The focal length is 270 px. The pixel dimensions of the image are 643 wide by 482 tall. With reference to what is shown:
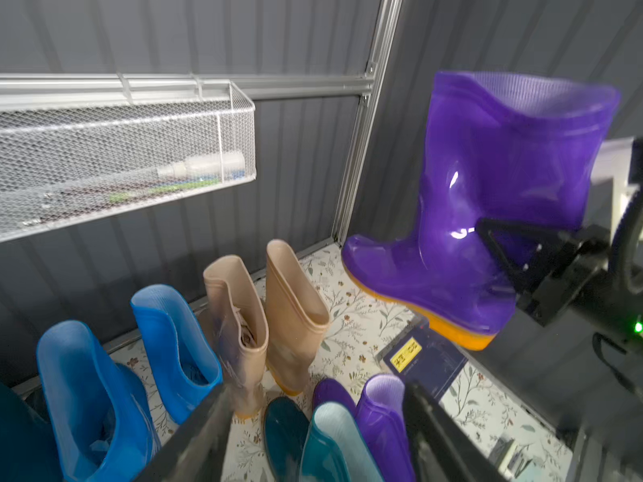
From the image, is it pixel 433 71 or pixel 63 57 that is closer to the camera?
pixel 63 57

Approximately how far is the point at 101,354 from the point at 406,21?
750 millimetres

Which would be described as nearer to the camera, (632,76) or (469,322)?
(469,322)

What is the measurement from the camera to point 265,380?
1.798 feet

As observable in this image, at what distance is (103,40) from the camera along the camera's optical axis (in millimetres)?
330

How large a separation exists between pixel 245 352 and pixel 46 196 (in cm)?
27.0

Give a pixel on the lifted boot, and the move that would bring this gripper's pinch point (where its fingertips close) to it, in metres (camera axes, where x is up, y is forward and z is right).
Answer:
[494, 188], offset (0.097, 0.165, 0.166)

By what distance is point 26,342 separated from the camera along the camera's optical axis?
1.542 feet

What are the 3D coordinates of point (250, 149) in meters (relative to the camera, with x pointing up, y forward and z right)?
(0.135, 0.424, -0.112)

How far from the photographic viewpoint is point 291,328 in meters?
0.404

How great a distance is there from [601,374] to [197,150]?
0.798m

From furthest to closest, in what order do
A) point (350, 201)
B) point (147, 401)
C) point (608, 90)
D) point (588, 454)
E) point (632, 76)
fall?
point (350, 201) → point (588, 454) → point (147, 401) → point (632, 76) → point (608, 90)

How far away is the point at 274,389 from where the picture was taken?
21.21 inches

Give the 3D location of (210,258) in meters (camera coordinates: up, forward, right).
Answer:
(-0.040, 0.653, -0.270)

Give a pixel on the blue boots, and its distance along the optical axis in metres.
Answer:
(96,397), 0.341 metres

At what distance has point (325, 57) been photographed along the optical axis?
55.2 cm

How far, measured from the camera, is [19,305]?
432mm

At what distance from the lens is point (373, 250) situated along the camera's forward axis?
38.9 centimetres

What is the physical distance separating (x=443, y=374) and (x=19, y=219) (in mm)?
742
